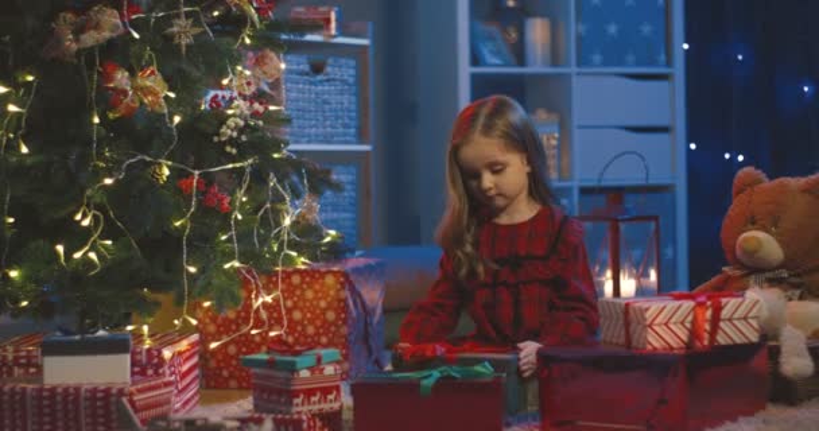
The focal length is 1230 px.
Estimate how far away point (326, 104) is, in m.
4.23
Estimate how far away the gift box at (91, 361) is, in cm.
241.6
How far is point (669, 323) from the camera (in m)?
2.48
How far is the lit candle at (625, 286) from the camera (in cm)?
379.5
